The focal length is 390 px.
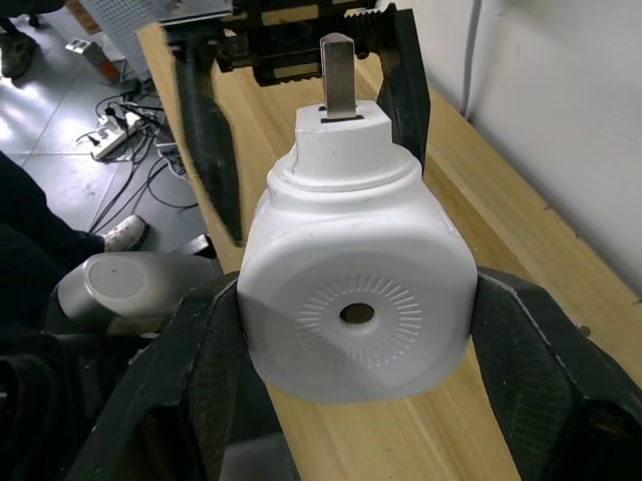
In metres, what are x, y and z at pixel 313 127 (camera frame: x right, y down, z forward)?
(-0.002, -0.025, 0.087)

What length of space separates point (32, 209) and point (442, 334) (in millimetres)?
1032

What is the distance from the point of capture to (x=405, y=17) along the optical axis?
0.470 feet

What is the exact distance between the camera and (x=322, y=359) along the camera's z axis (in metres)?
0.097

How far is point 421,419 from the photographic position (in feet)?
0.949

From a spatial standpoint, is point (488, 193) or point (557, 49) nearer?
point (557, 49)

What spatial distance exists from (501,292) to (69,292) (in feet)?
1.376

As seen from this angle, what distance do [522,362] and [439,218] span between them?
34mm

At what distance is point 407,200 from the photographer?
88 mm

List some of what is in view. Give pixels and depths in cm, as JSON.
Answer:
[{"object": "white mosquito repellent heater", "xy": [356, 301], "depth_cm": 8.9}]

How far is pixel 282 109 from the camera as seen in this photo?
18.41 inches

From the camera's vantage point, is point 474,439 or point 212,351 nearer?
point 212,351

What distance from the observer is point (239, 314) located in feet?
0.307

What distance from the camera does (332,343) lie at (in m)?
0.095

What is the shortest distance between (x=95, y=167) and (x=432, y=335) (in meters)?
1.561

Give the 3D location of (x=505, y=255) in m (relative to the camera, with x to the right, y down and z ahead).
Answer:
(0.159, 0.014, 0.338)

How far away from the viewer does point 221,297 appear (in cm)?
8.3
